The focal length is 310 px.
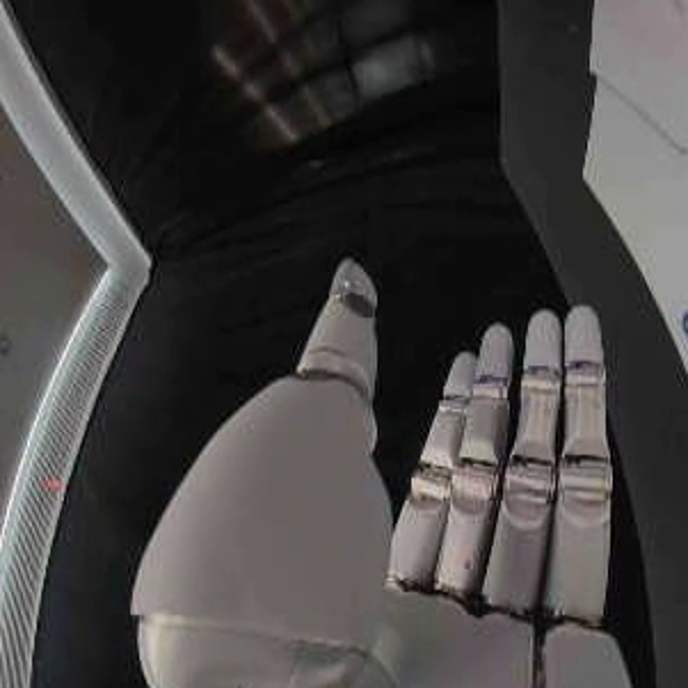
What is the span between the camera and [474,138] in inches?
42.75

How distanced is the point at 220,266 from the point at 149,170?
695 millimetres

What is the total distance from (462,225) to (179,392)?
1101mm

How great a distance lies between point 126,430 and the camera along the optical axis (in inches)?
43.86

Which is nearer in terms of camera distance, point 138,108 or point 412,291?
point 412,291

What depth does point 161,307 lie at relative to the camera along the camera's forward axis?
148.1cm

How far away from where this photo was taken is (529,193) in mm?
496

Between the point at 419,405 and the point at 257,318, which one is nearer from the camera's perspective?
the point at 419,405

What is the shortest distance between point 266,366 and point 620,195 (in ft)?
3.000

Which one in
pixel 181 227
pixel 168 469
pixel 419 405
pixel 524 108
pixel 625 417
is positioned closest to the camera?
pixel 625 417

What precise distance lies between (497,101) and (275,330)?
102.9 centimetres

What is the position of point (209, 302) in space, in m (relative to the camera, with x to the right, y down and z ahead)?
(-0.577, -0.154, 1.289)

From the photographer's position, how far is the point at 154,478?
3.026 feet

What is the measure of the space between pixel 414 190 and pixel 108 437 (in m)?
1.528

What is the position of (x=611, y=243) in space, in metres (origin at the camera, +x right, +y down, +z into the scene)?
(0.295, -0.105, 0.270)

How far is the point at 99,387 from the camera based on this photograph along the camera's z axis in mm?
1389

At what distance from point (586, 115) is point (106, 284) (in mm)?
2088

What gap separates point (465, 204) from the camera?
1.013m

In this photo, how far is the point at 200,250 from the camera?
5.256 feet

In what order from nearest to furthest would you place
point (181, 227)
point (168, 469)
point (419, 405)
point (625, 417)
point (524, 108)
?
1. point (625, 417)
2. point (524, 108)
3. point (419, 405)
4. point (168, 469)
5. point (181, 227)

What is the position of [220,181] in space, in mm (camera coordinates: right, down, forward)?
(-616, -663, 1460)

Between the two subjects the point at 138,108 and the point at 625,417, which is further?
the point at 138,108

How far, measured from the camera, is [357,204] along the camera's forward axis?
1223 mm
